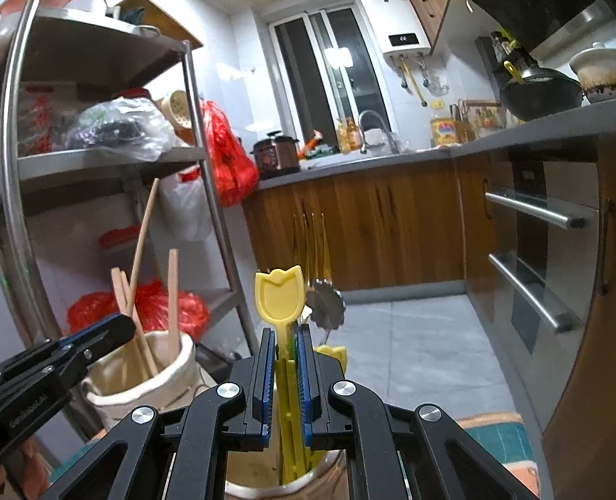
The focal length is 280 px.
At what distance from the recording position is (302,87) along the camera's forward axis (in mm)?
1955

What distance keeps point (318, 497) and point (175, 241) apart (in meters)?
1.107

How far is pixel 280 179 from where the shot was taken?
1.482 metres

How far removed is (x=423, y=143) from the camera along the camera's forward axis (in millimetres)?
1691

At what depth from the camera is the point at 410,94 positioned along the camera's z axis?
1.635 meters

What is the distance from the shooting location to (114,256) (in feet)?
2.217

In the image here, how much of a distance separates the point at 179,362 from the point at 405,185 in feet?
4.529

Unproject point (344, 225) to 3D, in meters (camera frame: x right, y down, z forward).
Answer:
(0.194, -0.132, 1.474)

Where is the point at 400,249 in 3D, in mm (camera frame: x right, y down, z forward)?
(490, -8, 1422)

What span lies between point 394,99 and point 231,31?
138.8 cm

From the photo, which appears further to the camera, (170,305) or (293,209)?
(293,209)

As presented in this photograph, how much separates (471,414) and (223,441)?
92.0 centimetres

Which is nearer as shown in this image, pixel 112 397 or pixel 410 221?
pixel 112 397

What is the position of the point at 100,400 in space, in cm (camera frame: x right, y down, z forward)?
(-10.8, 7.8, 9.9)

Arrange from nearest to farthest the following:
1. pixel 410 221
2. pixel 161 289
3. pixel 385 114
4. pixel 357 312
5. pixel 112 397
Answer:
pixel 112 397
pixel 161 289
pixel 410 221
pixel 357 312
pixel 385 114

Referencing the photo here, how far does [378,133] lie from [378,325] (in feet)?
4.068

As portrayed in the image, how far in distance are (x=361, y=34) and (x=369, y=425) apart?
246.0 cm

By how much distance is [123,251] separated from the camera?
684 millimetres

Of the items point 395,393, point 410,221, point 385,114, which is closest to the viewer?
point 395,393

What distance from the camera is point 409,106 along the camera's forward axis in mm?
1666

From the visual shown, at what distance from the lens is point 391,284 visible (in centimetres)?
148.7

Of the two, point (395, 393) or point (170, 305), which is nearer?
point (170, 305)

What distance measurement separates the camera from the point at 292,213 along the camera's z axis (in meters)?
1.533
